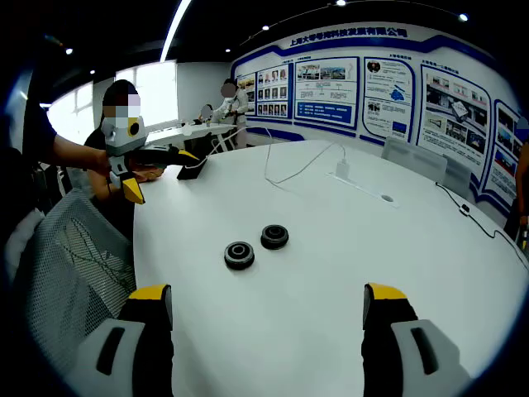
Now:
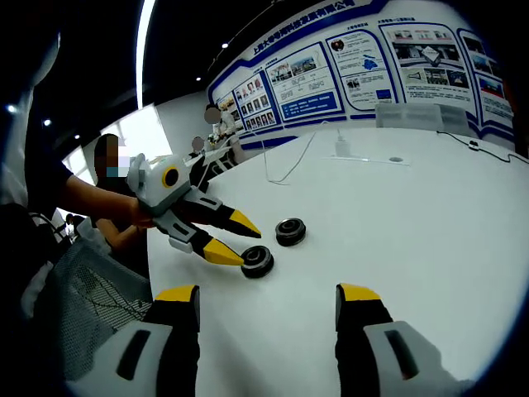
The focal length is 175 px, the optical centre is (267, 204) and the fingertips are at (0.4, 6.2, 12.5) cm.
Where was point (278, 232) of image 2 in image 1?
[263, 235]
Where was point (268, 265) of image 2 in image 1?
[249, 262]
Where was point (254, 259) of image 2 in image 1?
[239, 254]
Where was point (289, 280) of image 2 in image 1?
[265, 281]
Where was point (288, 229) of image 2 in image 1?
[274, 235]
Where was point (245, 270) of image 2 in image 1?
[228, 262]
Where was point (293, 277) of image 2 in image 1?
[269, 279]
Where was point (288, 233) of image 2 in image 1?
[272, 239]
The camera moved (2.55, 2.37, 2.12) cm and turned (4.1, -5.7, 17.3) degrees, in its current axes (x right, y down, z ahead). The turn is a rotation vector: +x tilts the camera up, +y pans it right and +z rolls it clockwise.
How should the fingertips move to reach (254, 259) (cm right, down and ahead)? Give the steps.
Same point in image 1: (239, 254)
Lens distortion: small
Corrected for the turn = (239, 254) rotated by (-4.1, 5.7, -17.3) degrees = (274, 271)
Disparity in x = 274 - 254 = 20 px
Pixels from centre = 274 - 267 = 7 px
Depth = (focal length × move right - pixels from centre × move ahead) / disparity = (175 × 2.55 - 7 × 2.12) / 20 = (446.25 - 14.84) / 20 = 431.41 / 20 = 21.6 cm
Right of the camera ≈ -1.6 cm
Down from the camera ≈ 7.0 cm
Offset = (right, down, depth) - fingertips = (-1.6, 7.0, 21.6) - (0.4, 6.2, 12.5) = (-2.0, 0.8, 9.1) cm
Between the fingers? no
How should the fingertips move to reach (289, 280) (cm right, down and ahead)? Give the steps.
Same point in image 1: (265, 281)
Lens distortion: small
Corrected for the turn = (265, 281) rotated by (-4.1, 5.7, -17.3) degrees = (308, 291)
Disparity in x = 308 - 289 = 19 px
Pixels from centre = 308 - 267 = 41 px
Depth = (focal length × move right - pixels from centre × move ahead) / disparity = (175 × 2.55 - 41 × 2.12) / 19 = (446.25 - 86.92) / 19 = 359.33 / 19 = 18.9 cm
Right of the camera ≈ 2.5 cm
Down from the camera ≈ 8.8 cm
Offset = (right, down, depth) - fingertips = (2.5, 8.8, 18.9) - (0.4, 6.2, 12.5) = (2.1, 2.6, 6.4) cm
Between the fingers? no
